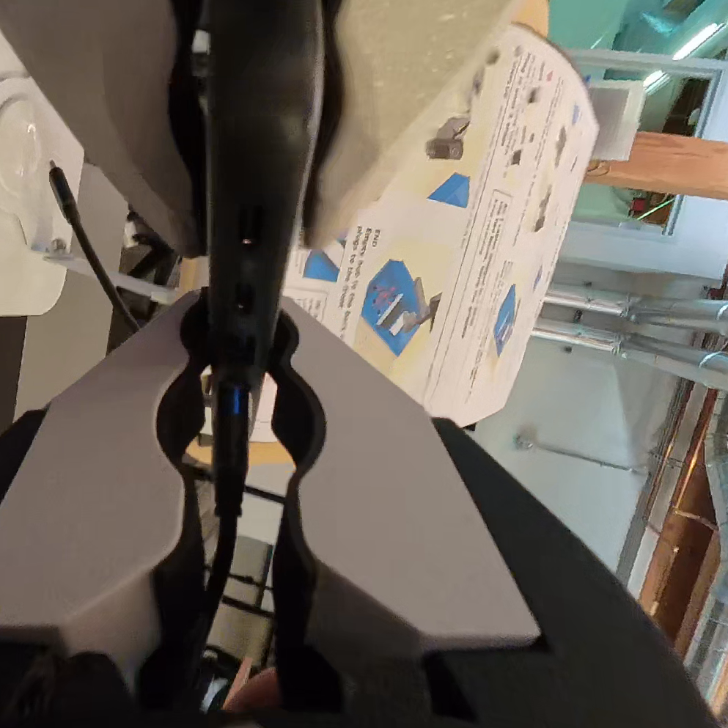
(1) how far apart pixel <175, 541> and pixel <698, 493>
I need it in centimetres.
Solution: about 439 cm
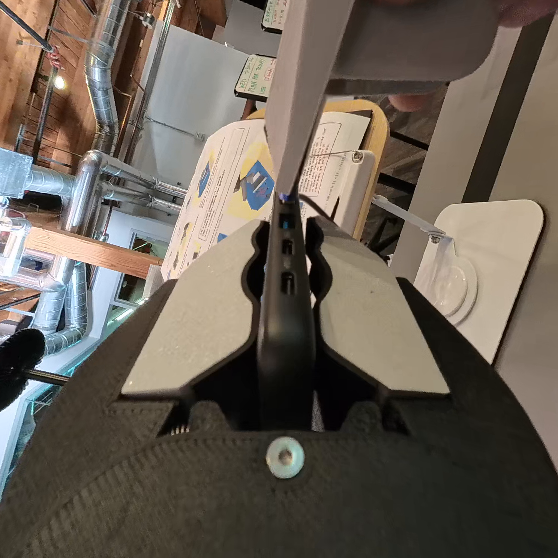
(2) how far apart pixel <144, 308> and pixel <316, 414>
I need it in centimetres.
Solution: about 5 cm
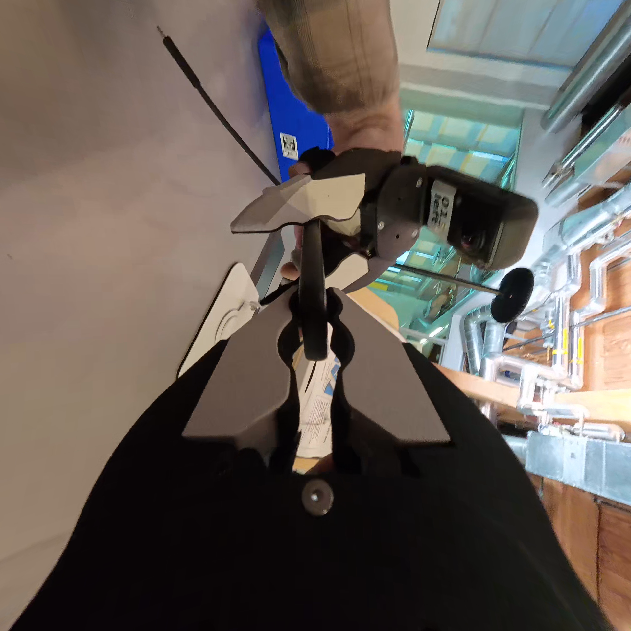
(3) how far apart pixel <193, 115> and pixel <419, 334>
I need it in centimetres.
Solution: about 430 cm
